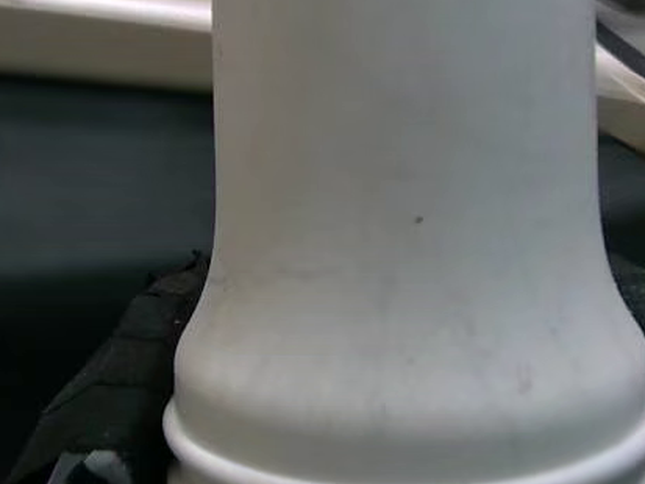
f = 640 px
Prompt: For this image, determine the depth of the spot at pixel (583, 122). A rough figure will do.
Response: 6 cm

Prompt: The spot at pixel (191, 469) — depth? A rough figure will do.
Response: 6 cm

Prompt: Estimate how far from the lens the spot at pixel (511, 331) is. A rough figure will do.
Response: 6 cm

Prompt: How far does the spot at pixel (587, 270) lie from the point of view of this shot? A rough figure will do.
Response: 6 cm

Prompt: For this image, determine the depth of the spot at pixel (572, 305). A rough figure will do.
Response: 6 cm

